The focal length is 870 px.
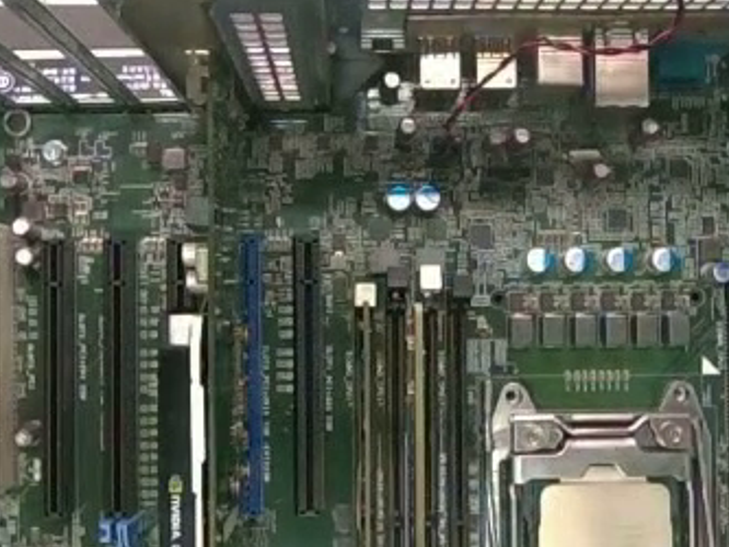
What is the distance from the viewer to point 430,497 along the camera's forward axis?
0.929ft

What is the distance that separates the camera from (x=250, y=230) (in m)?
0.288

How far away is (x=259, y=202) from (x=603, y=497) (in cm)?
14.8

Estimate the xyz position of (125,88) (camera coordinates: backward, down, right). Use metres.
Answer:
(-0.262, -0.056, -0.072)

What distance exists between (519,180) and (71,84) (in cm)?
14.5

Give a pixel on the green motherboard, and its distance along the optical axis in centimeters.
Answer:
(325, 198), 28.9 centimeters

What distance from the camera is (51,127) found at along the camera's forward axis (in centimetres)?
28.9

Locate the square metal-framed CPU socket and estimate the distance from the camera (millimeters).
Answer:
(607, 539), 278 millimeters

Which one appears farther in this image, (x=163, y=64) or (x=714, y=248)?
(x=714, y=248)

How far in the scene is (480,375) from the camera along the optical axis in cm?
28.7

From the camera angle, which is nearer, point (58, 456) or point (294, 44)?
point (294, 44)

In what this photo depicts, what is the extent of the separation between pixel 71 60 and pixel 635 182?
0.181 metres

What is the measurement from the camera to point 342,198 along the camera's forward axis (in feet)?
0.950

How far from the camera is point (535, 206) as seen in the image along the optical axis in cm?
29.0

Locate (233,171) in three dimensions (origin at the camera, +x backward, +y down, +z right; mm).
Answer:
(-244, -28, -37)

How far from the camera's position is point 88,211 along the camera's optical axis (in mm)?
288

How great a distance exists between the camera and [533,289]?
0.946ft

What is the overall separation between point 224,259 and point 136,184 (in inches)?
2.93
